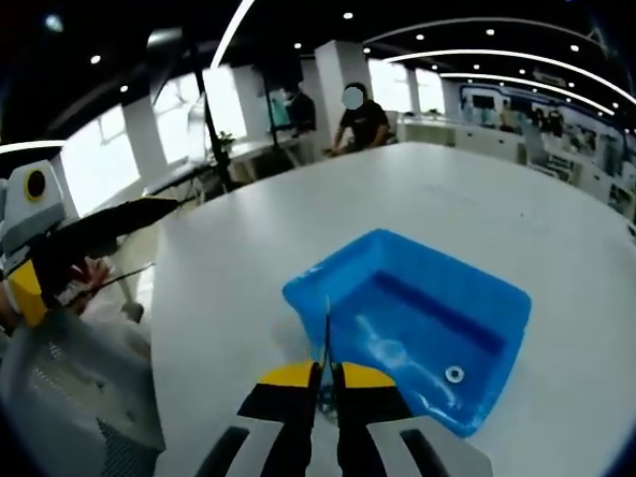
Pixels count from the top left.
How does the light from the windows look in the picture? Very bright and overexposed
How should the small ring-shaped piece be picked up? Grip it gently by its rim with the tips so it doesn't slip away.
For this image, is the camera closer to point 177,299 or not, when compared with point 215,102? yes
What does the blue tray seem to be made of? Shiny plastic
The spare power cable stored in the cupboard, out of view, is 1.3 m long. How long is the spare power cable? 1.3 m
Which has the larger depth value, the spot located at 408,315 or point 497,369? spot located at 408,315
Quick one: how much further out is point 382,152 than point 307,390, in inches? Leave out the unit. 31.2
